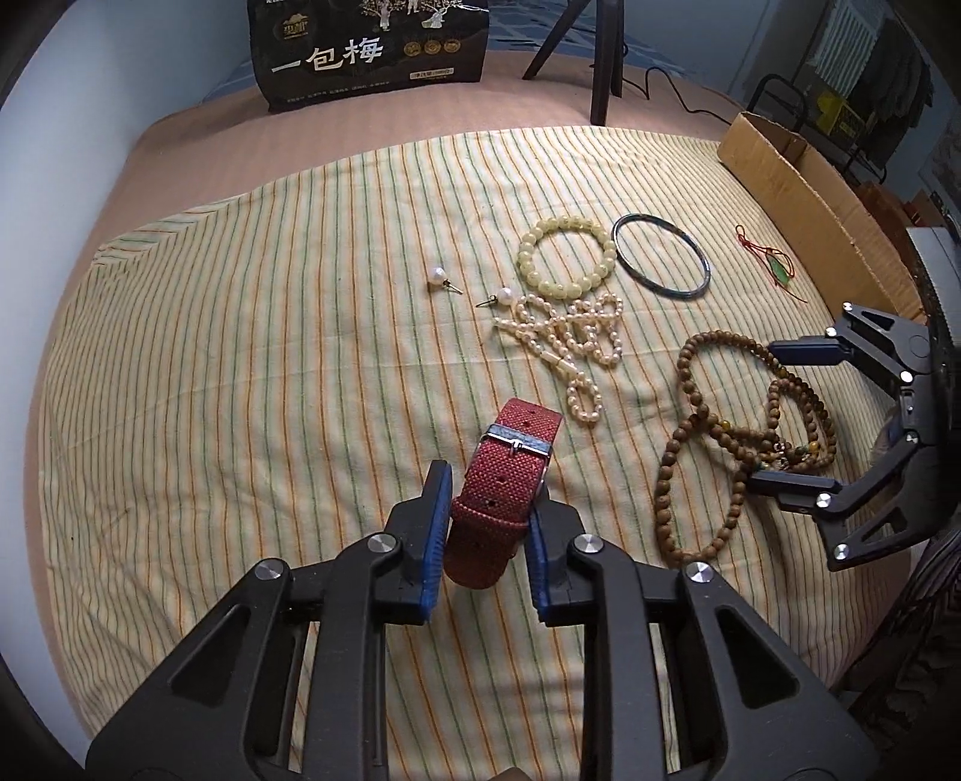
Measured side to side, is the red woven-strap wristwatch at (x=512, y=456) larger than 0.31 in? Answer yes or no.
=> yes
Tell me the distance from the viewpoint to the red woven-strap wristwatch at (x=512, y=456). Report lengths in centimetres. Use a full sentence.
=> From the viewpoint of this photo, the red woven-strap wristwatch at (x=512, y=456) is 10.2 cm away.
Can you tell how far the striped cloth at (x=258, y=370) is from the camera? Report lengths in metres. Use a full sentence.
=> From where the picture was taken, the striped cloth at (x=258, y=370) is about 0.151 m away.
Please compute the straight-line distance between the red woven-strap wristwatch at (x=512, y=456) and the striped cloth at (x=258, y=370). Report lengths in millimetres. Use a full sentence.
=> distance from the red woven-strap wristwatch at (x=512, y=456) to the striped cloth at (x=258, y=370) is roughly 126 mm
